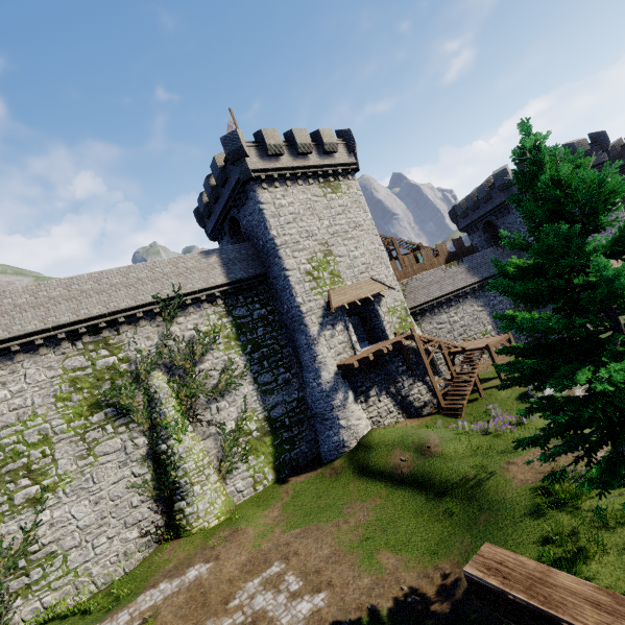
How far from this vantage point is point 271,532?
1673 centimetres

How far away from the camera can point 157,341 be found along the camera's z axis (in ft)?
66.4

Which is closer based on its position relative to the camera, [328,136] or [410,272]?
[328,136]

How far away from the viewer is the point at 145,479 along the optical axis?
18557 mm

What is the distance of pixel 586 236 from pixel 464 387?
1861 cm

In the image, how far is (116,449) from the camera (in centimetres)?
1832

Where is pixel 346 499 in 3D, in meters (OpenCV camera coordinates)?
(1.84, 10.11, 18.00)

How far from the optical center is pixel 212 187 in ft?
86.0

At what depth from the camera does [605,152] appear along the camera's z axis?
32.8 metres

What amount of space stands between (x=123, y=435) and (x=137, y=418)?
43.1 inches

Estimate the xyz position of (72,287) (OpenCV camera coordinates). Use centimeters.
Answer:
(-1354, -142, 1863)

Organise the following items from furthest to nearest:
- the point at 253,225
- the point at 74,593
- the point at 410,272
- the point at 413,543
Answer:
the point at 410,272, the point at 253,225, the point at 74,593, the point at 413,543

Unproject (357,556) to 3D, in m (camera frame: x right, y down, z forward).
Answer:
(1.79, 9.80, 13.34)

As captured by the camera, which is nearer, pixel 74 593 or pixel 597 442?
pixel 597 442

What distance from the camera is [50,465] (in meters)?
16.8

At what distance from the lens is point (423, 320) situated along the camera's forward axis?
31027mm

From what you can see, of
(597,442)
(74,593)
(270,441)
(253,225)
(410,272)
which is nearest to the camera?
(597,442)

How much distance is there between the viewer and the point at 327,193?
2612 cm

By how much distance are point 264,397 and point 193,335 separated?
6401 mm

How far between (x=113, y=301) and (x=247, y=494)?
1451cm

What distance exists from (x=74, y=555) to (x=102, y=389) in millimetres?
8158

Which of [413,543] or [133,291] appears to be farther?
[133,291]

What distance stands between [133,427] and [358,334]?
1940 centimetres
